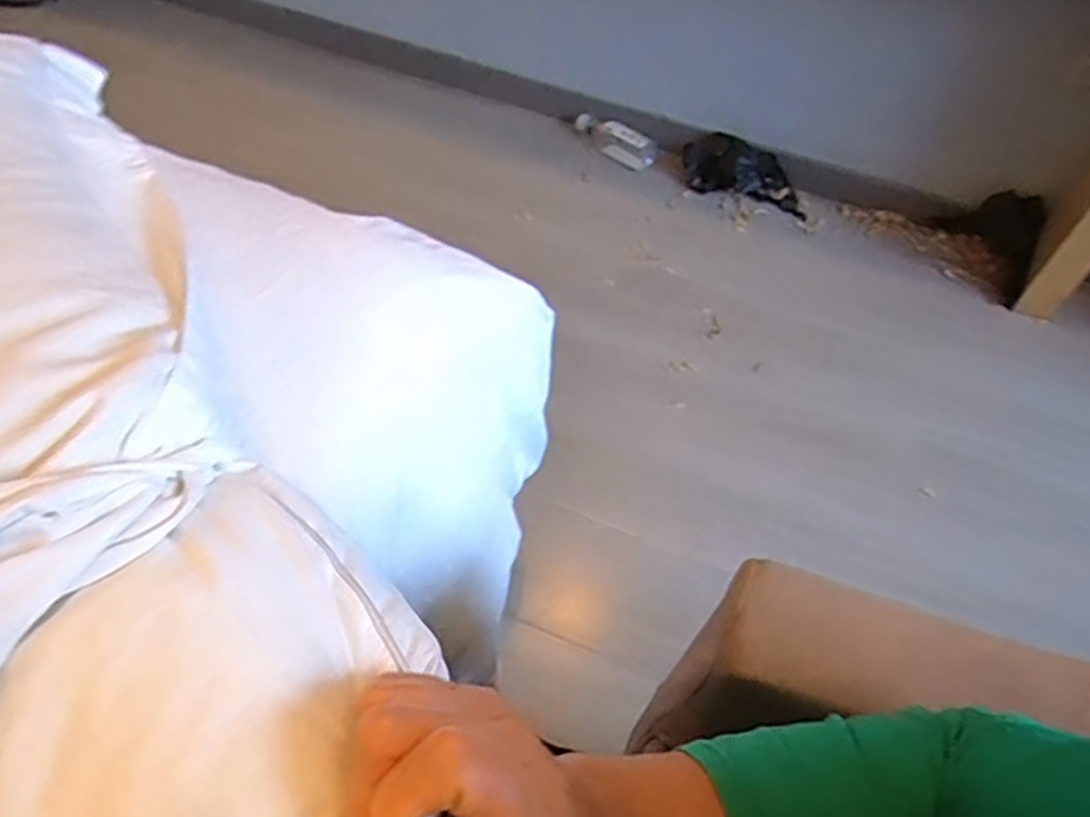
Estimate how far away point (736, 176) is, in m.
1.576
